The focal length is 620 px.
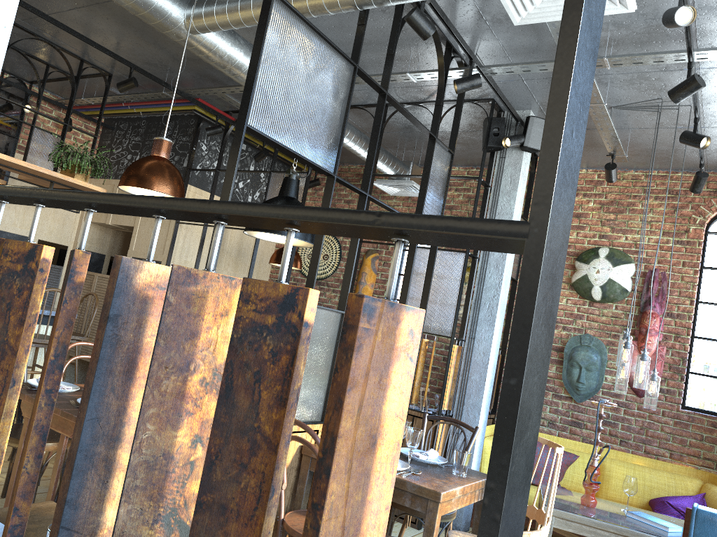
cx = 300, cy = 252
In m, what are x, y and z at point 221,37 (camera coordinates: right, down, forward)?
(-0.51, -1.39, 3.98)

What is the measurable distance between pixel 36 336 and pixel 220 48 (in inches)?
111

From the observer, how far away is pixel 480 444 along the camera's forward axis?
15.6 ft

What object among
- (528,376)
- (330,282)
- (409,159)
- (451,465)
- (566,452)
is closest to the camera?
(528,376)

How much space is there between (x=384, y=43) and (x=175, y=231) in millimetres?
3247

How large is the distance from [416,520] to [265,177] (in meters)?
4.55

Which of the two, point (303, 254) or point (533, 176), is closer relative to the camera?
point (533, 176)

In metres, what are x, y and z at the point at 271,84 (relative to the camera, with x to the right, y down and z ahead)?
(-0.13, -0.73, 2.68)

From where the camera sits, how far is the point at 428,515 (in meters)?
2.70

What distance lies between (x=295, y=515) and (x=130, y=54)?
421cm

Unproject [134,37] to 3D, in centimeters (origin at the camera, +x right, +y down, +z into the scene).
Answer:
(-135, -176, 504)

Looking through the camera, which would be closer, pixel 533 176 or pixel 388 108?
pixel 388 108

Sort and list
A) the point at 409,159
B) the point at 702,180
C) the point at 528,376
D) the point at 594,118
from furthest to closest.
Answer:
the point at 409,159, the point at 702,180, the point at 594,118, the point at 528,376

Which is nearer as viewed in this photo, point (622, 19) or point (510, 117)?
point (622, 19)

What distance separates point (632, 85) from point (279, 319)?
454 centimetres

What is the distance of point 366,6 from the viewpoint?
3085mm

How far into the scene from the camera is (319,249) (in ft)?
10.1

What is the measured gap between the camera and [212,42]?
3.94 m

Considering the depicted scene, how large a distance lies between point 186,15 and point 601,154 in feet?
12.9

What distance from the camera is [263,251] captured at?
7.87 meters

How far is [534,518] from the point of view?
9.87 ft

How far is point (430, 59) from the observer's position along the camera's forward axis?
4385mm

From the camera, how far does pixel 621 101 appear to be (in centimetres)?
446
